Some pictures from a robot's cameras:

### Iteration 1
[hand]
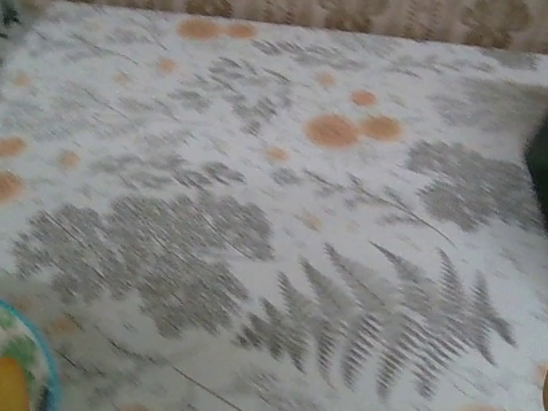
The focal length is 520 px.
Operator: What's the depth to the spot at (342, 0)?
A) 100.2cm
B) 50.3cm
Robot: B

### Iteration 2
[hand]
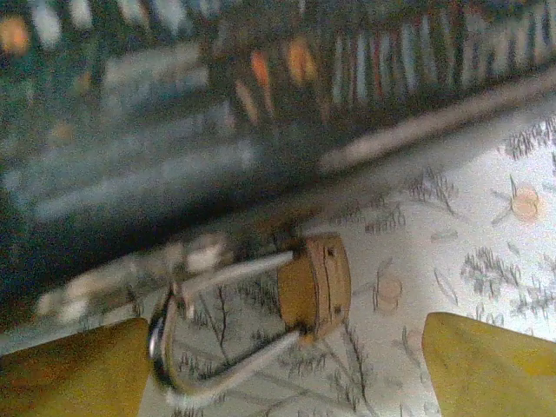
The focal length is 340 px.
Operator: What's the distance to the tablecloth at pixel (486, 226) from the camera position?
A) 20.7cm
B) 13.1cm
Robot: B
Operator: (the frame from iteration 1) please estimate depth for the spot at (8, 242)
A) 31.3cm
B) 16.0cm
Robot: A
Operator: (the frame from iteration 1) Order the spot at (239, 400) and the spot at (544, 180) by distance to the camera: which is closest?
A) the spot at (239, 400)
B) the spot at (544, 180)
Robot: A
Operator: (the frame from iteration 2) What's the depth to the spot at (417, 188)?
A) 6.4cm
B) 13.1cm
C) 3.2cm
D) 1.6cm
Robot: B
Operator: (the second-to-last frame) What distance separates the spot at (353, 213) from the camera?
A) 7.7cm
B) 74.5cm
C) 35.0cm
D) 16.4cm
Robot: C
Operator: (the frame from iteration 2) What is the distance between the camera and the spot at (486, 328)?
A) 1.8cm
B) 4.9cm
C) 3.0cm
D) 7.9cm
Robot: D
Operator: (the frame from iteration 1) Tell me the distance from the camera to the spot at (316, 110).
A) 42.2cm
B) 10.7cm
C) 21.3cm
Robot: A
